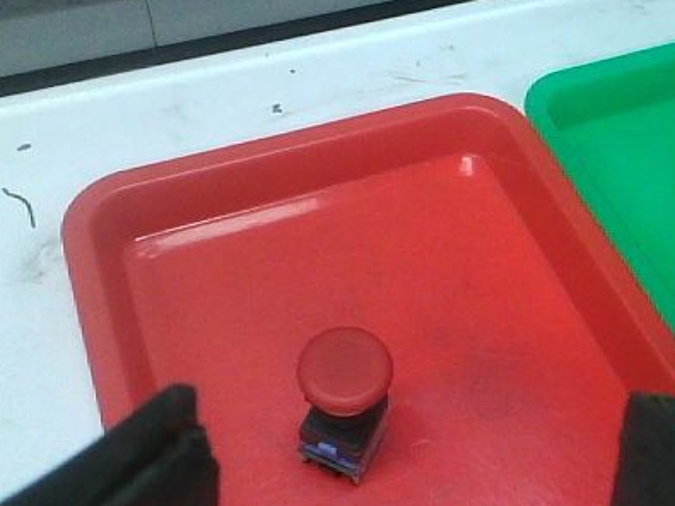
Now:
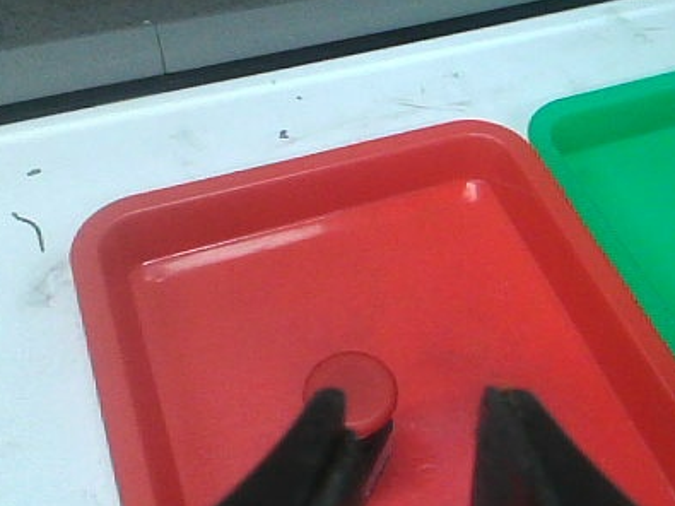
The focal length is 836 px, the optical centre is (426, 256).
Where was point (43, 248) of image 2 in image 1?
[34, 224]
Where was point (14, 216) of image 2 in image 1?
[4, 191]
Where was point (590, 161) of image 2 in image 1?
[587, 135]
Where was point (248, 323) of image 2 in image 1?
[242, 299]
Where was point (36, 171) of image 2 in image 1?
[26, 146]
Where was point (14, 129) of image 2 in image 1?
[3, 103]
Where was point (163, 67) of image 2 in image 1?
[153, 40]
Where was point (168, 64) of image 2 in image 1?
[159, 36]
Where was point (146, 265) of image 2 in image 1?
[138, 241]
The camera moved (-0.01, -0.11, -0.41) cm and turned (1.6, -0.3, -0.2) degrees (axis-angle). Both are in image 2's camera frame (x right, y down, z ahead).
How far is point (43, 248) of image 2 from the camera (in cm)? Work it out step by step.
Same point in image 1: (34, 224)
Lens distortion: small
With the camera's turn undone = (34, 224) rotated by (-1.6, 0.3, 0.2) degrees = (40, 246)
Parallax in x = 40 − 43 = -3 px, too small to triangulate
Depth ≈ 46.1 cm
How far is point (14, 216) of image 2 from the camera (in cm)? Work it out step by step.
Same point in image 1: (4, 191)
Lens distortion: small
With the camera's turn undone = (4, 191) rotated by (-1.6, 0.3, 0.2) degrees = (10, 213)
Parallax in x = 10 − 14 = -4 px, too small to triangulate
Depth ≈ 47.4 cm
